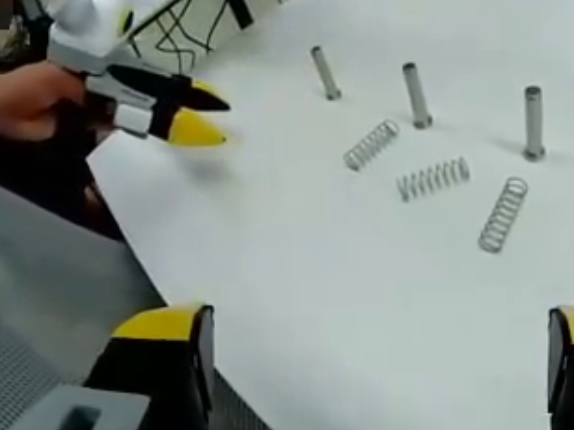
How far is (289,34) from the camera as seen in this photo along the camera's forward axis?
1.850 feet

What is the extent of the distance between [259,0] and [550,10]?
11.697 feet

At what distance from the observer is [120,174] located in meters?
0.494

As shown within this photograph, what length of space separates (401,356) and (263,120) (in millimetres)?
299

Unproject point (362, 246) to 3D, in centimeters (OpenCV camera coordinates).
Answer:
(5.0, 2.2, 26.5)

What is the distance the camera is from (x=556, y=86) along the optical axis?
270 mm

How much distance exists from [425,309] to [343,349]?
5.3cm

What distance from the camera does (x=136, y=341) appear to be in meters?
0.083

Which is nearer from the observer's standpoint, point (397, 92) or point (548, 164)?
point (548, 164)

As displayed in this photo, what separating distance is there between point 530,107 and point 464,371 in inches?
6.65

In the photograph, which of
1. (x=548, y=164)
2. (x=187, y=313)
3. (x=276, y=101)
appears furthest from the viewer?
(x=276, y=101)

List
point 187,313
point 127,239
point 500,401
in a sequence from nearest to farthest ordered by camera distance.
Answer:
point 187,313
point 500,401
point 127,239

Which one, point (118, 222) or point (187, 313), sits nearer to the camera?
point (187, 313)

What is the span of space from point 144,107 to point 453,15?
0.380 metres

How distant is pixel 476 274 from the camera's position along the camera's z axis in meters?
0.214

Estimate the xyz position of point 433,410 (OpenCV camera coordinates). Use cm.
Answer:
(6.9, 10.5, 17.9)

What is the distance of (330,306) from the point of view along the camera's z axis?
24.7cm

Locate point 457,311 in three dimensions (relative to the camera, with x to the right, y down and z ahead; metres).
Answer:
(0.093, 0.058, 0.206)

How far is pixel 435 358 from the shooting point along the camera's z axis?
7.70 inches

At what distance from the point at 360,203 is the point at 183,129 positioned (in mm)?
158

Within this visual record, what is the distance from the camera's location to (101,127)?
0.344 metres

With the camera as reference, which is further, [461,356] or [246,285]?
[246,285]

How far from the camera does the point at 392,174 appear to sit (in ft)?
0.966
